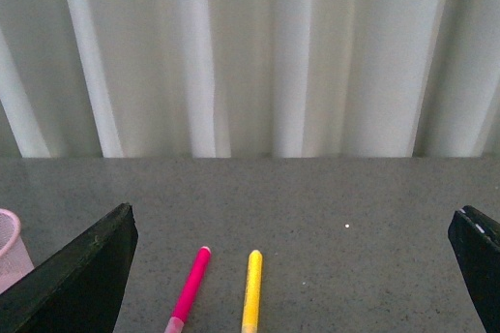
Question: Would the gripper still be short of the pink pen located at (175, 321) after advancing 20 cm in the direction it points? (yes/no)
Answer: No.

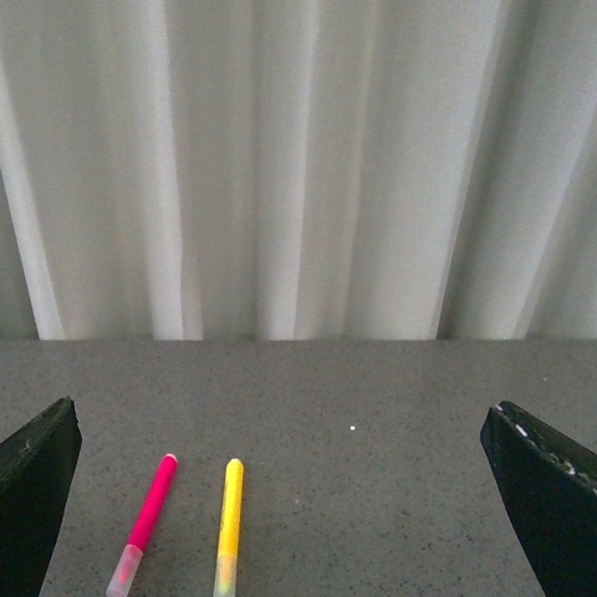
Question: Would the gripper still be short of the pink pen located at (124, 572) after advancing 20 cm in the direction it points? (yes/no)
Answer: No.

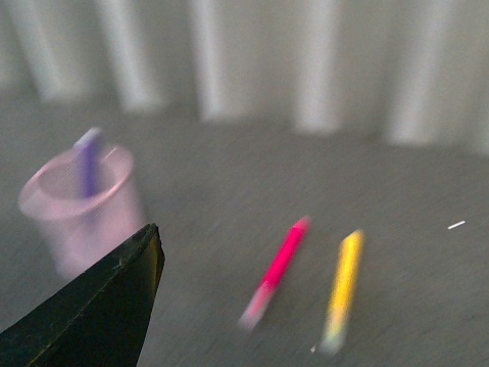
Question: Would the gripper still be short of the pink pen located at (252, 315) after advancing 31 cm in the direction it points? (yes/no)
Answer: No.

